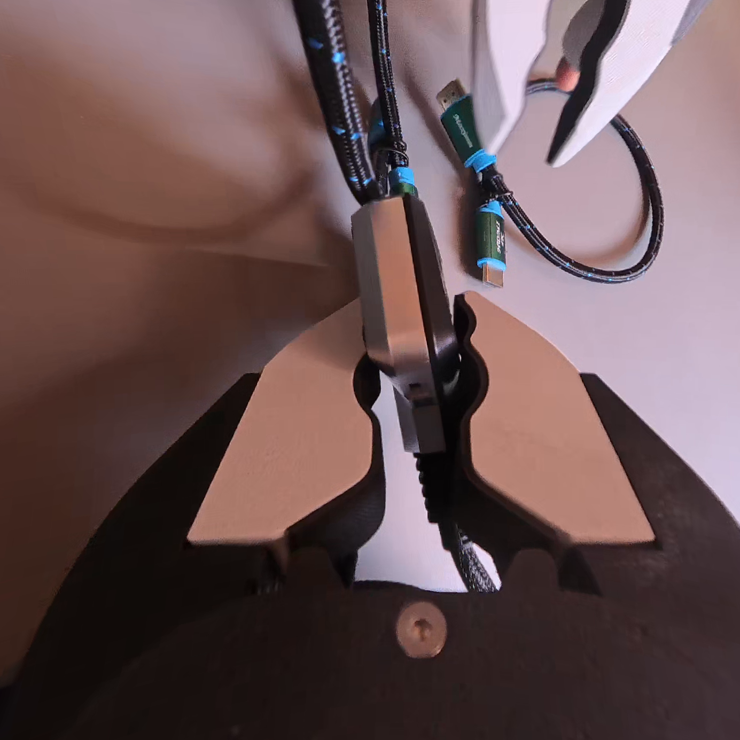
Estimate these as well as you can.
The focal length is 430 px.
The slim grey-and-black metal adapter box @ <397, 298> — depth? -> 8.7 cm.
Estimate the camera's range to the surface at <180, 487>. -> 7.6 cm.
Please give distance of the slim grey-and-black metal adapter box @ <397, 298> from the surface at <374, 7>. -> 12.6 cm.
I'm trying to tell which is farther from the camera, the surface at <40, 259> or the surface at <429, 71>. -> The surface at <429, 71>.
How long would a straight line from the surface at <252, 208> to the surface at <180, 487> be? -> 12.9 cm.
From where this photo was taken, how far away is the surface at <374, 7>? -> 14.1 cm.
How far back from the lens is the surface at <474, 82>? -> 15.0 cm.
Which one is less deep in the scene, the surface at <21, 624> or the surface at <252, 208>? -> The surface at <21, 624>.
